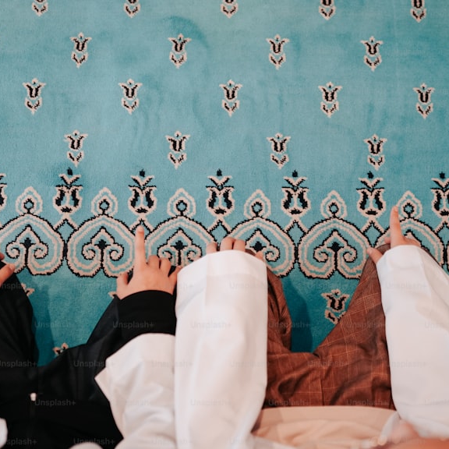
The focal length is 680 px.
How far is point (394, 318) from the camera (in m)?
0.975
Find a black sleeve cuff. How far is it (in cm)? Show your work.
Pixel: (146, 313)
Endpoints: (118, 319), (174, 308)
Apparent size = √((174 − 118)² + (319 − 308)²) = 57 px
Real size ≈ 8.5 cm
Depth = focal length × real size / apparent size = 680 × 8.5 / 57 = 101.4 cm
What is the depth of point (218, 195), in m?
1.241
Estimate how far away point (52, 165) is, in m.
1.250
